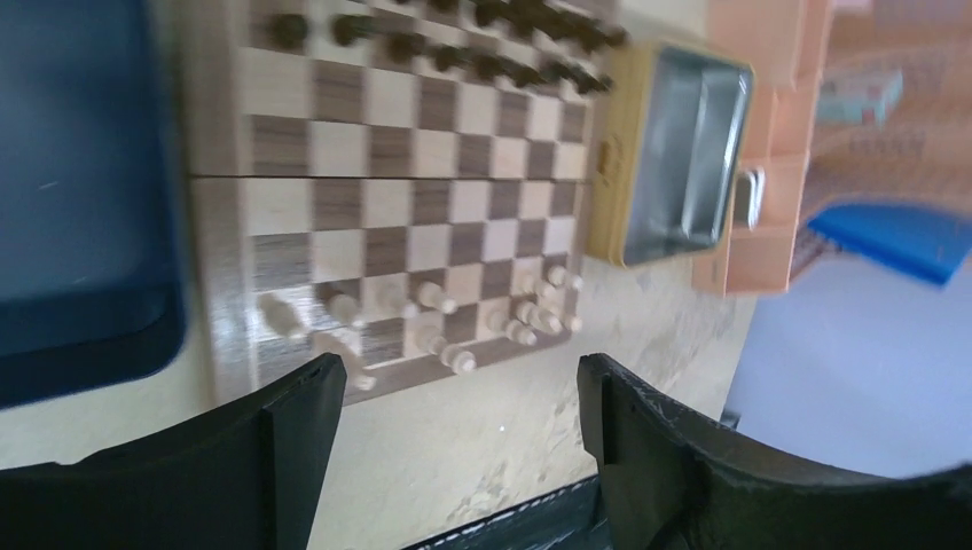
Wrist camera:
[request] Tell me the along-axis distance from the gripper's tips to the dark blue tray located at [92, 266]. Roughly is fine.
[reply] 8 cm
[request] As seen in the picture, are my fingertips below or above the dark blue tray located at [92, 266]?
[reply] below
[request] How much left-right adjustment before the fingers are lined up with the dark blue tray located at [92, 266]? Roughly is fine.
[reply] 18 cm to the left
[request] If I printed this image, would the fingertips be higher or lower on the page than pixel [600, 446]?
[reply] higher
